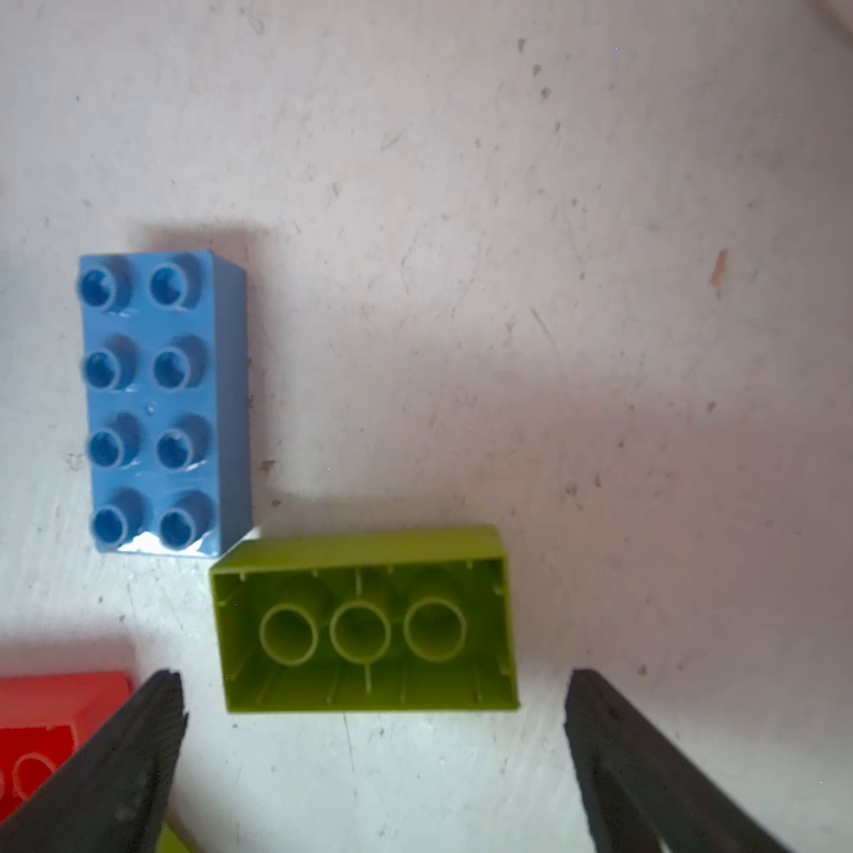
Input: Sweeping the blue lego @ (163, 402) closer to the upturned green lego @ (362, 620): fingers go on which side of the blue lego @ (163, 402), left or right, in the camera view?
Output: Left
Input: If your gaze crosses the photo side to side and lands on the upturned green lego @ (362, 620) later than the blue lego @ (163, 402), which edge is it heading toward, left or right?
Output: Right
